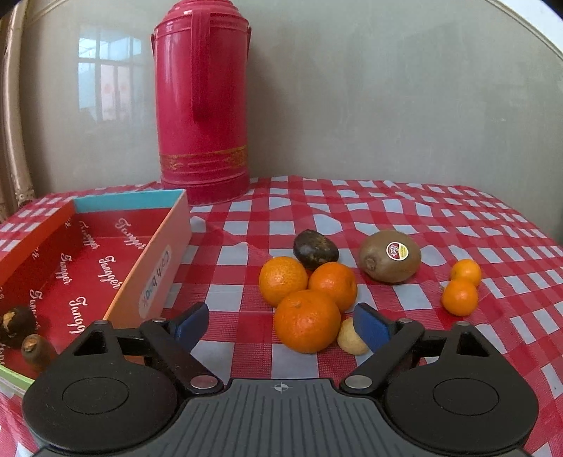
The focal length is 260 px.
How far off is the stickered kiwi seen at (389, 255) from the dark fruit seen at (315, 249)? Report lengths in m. About 0.066 metres
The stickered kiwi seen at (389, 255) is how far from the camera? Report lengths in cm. About 20.5 centimetres
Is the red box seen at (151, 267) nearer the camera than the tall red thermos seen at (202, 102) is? Yes
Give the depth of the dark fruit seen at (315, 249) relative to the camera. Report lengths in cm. About 23.4 centimetres
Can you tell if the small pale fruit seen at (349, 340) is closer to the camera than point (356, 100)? Yes
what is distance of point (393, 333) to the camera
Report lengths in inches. About 3.9 inches
